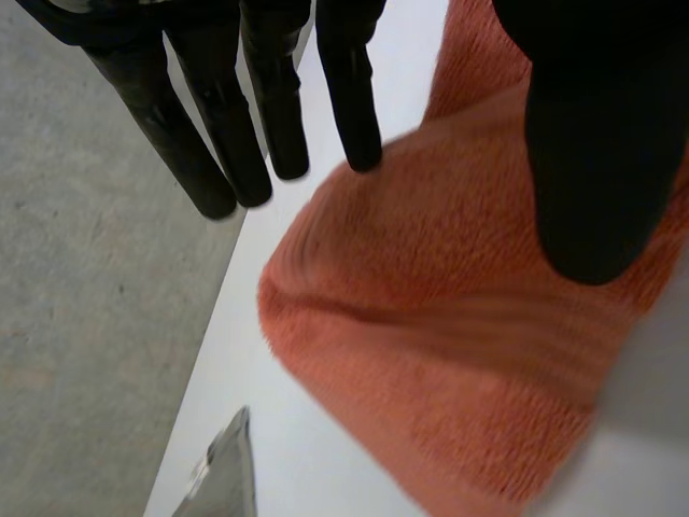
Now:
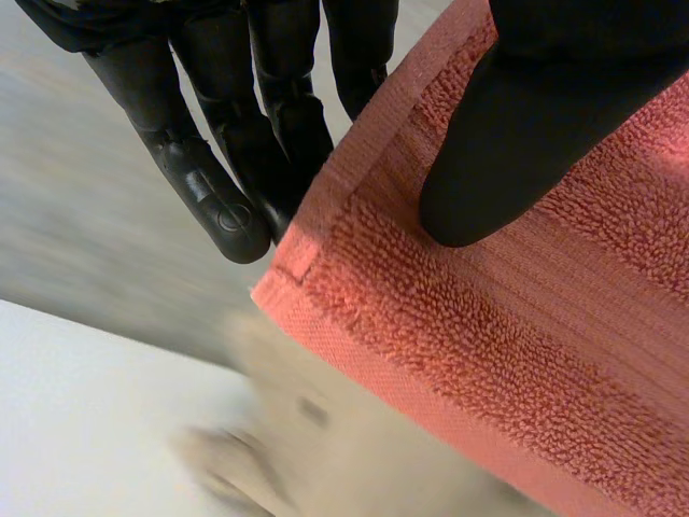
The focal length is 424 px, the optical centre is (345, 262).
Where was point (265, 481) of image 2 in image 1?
out of view
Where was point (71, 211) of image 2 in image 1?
out of view
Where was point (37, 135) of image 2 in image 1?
out of view
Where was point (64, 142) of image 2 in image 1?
out of view
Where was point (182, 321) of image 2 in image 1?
out of view
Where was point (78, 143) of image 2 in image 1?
out of view
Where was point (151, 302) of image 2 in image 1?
out of view
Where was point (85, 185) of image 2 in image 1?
out of view
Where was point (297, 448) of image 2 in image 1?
out of view
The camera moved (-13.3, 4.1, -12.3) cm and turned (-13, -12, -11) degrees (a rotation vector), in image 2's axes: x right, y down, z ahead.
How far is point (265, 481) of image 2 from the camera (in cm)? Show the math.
In image 1: out of view, so can't triangulate
Depth by eye ≈ 35.4 cm
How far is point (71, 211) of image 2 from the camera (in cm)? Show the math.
In image 1: out of view, so can't triangulate
Depth by eye ≈ 51.5 cm
